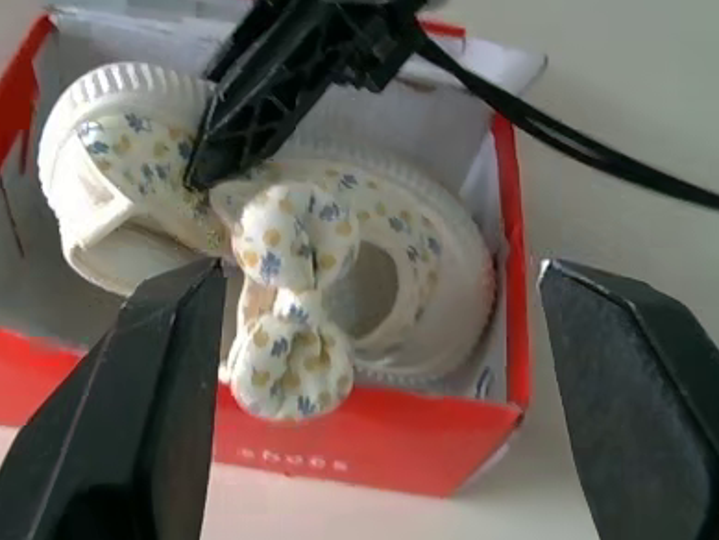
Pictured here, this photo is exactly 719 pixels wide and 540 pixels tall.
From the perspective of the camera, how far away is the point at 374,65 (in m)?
0.22

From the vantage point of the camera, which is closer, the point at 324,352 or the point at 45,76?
the point at 324,352

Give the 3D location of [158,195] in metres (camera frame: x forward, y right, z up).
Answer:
(0.199, -0.056, 0.021)

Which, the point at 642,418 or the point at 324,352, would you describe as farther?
the point at 324,352

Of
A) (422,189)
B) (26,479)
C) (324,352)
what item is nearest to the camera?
(26,479)

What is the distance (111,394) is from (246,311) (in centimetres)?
12.5

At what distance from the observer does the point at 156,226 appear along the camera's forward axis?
0.20m

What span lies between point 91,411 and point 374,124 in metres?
0.24

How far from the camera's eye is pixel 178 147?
0.21 m

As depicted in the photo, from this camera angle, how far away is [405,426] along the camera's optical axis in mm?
214

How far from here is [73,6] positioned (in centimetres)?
26.5

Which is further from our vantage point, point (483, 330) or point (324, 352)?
point (483, 330)

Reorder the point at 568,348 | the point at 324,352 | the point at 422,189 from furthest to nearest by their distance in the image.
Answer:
1. the point at 422,189
2. the point at 324,352
3. the point at 568,348

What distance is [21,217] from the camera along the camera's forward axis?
255 millimetres

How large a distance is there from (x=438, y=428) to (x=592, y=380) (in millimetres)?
132

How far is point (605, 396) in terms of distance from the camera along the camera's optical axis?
8.4cm

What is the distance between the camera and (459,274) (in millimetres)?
246

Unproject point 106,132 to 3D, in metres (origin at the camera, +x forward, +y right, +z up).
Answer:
(0.194, -0.069, 0.038)

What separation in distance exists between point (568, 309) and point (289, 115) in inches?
5.26

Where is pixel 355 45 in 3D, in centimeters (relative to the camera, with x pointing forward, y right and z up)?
(21.0, -0.1, 6.6)

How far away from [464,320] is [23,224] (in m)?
0.16

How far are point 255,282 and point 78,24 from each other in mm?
147

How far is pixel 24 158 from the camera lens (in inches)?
9.96
